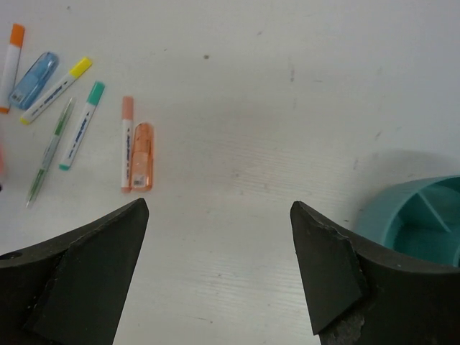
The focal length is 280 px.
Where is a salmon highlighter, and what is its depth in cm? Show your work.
Pixel: (142, 150)
Edge pixels: (141, 191), (143, 123)
Size in the image = sqrt((143 - 141)^2 + (191 - 123)^2) = 68 px
Real size ≈ 8.6 cm
Distance from the camera = focal length * real size / size in the image = 280 * 8.6 / 68 = 35.4 cm
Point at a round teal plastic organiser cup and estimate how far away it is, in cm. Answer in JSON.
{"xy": [412, 218], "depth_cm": 28.6}
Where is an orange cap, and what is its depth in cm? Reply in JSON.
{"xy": [18, 30], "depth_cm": 38.1}
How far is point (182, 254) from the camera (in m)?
0.346
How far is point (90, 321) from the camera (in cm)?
9.2
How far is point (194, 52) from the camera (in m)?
0.363
